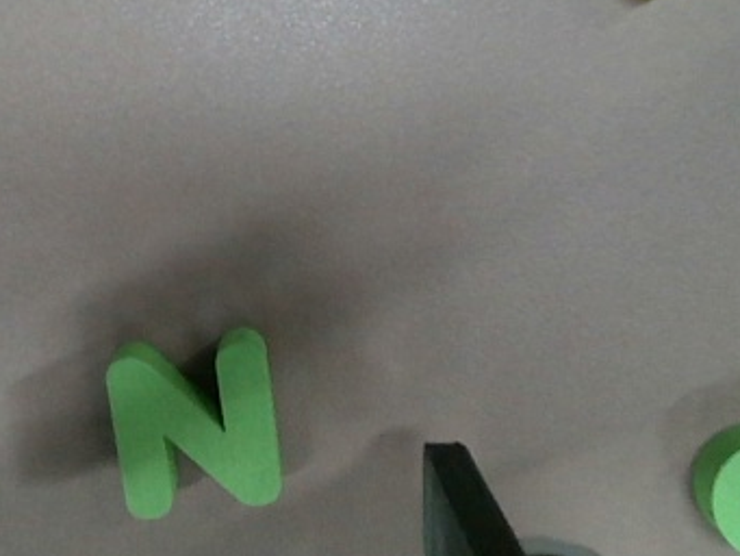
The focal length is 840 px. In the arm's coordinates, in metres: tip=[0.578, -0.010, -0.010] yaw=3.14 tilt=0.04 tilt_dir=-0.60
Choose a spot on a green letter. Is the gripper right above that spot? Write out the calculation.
Green letter: at (161, 415)
Going straight down, the gripper lands at: (189, 463)
Error right in the image: about -0.004 m
Error up in the image: about 0.014 m
Image right, in the arm's axes = (cos(yaw), sin(yaw)) = (cos(3.14), sin(3.14)) = (-1.000, 0.002)
Image up, in the arm's axes = (-sin(yaw), cos(yaw)) = (-0.002, -1.000)
Move = error right * image right + error up * image up = -0.004 * (-1.000, 0.002) + 0.014 * (-0.002, -1.000) = (0.004, -0.014) m
Goal = tip + move = (0.578, -0.010) + (0.004, -0.014) = (0.582, -0.024) m
Length of the move = sqrt(0.004^2 + (-0.014)^2) = 0.015 m
Lined up (within 0.02 m)? 0.015 < 0.02, so yes
